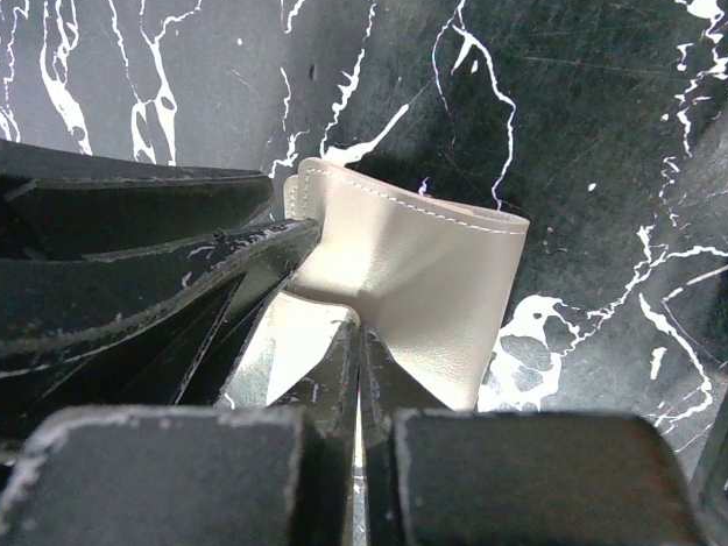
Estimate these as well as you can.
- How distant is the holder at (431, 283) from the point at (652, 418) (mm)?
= 78
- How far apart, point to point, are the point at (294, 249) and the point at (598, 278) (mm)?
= 87
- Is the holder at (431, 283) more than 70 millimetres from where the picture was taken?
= yep
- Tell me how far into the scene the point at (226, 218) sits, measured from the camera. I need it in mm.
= 145
